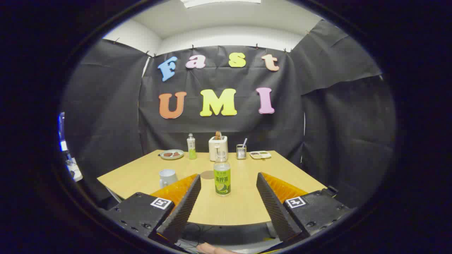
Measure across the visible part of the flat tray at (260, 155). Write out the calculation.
Actual span ≈ 16.6 cm
Opposite edges: (249, 155), (271, 155)
Apparent span = 271 - 249 = 22 px
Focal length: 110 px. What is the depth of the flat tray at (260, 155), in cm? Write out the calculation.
Depth = focal length · actual span / apparent span = 110 · 16.6 / 22 = 83.0 cm
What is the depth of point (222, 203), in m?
0.315
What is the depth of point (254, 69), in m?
1.042
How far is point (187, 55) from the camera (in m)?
1.020
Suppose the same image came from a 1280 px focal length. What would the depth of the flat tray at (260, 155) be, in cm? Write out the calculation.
Depth = focal length · actual span / apparent span = 1280 · 16.6 / 22 = 965.8 cm
